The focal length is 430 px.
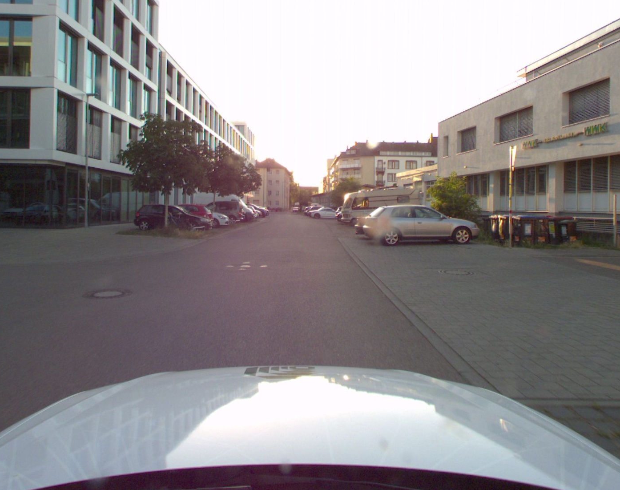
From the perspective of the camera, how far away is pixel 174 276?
8968 millimetres

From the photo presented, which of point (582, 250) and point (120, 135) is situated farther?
point (120, 135)

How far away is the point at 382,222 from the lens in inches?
609

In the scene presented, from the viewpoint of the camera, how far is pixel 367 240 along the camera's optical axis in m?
17.2

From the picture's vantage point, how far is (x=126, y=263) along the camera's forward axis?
11045mm

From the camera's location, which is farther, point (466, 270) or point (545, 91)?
point (545, 91)

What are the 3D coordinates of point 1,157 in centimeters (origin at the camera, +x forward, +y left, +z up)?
(1874, 1452, 403)

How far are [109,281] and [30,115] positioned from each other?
1569 centimetres

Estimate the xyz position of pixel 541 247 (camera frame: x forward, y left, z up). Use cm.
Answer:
(1436, -721, -2)

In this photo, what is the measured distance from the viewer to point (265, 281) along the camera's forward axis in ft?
28.0

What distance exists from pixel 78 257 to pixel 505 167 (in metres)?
25.1

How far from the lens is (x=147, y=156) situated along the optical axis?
62.2 ft

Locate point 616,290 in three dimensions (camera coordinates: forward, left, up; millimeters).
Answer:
(8119, -5271, -744)

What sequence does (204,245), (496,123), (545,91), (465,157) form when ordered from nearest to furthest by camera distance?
1. (204,245)
2. (545,91)
3. (496,123)
4. (465,157)

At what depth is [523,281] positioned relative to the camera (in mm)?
8749

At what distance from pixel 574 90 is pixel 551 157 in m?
3.43

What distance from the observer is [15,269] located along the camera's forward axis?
986 cm

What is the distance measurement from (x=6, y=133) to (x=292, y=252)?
1597 cm

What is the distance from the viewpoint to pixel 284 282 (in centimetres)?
838

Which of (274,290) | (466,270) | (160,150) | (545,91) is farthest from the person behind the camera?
(545,91)

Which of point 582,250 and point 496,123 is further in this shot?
point 496,123

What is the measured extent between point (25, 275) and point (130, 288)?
3095mm

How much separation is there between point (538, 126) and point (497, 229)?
37.0ft
